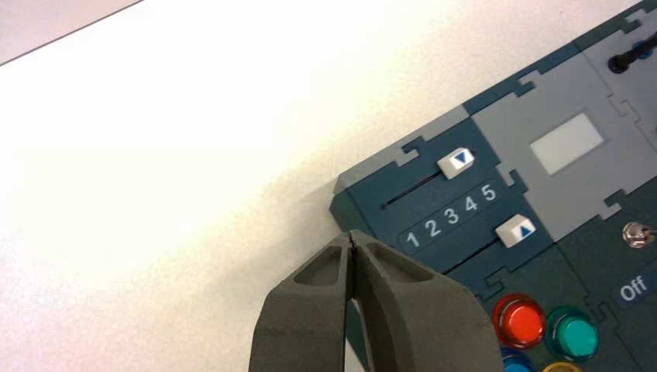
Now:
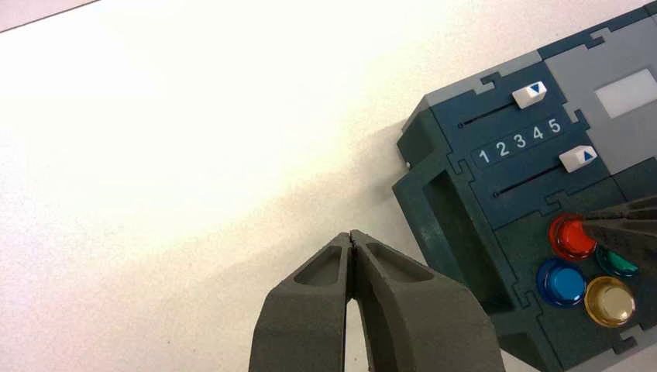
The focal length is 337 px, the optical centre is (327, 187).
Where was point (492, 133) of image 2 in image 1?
[419, 211]
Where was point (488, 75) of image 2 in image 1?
[410, 141]
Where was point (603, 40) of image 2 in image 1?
[533, 85]
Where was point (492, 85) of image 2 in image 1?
[415, 153]
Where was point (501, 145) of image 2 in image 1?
[431, 223]
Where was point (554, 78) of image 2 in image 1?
[484, 136]
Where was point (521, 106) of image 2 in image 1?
[449, 176]
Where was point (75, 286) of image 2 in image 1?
out of view
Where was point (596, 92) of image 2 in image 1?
[532, 146]
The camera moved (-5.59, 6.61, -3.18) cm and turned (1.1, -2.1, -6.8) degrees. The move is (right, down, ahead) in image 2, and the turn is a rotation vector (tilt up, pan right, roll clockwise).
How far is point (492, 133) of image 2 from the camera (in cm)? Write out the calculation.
Same point in image 1: (419, 211)
Lens distortion: small
Without the rotation = (419, 211) rotated by (-1.1, 2.1, 6.8) degrees = (429, 229)
Parallax in y = 229 - 133 = 96 px
Pixels from centre = 229 - 187 = 42 px
Depth = (focal length * move down - pixels from centre * move ahead) / parallax = (337 * 6.61 - 42 * (-3.18)) / 96 = (2227.57 - (-133.56)) / 96 = 2361.13 / 96 = 24.6 cm
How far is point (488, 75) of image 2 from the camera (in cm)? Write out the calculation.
Same point in image 1: (410, 141)
Lens distortion: small
Without the rotation = (410, 141) rotated by (-1.1, 2.1, 6.8) degrees = (428, 158)
Parallax in y = 158 - 75 = 83 px
Pixels from centre = 158 - 187 = -29 px
Depth = (focal length * move down - pixels from centre * move ahead) / parallax = (337 * 6.61 - (-29) * (-3.18)) / 83 = (2227.57 - 92.22) / 83 = 2135.35 / 83 = 25.7 cm
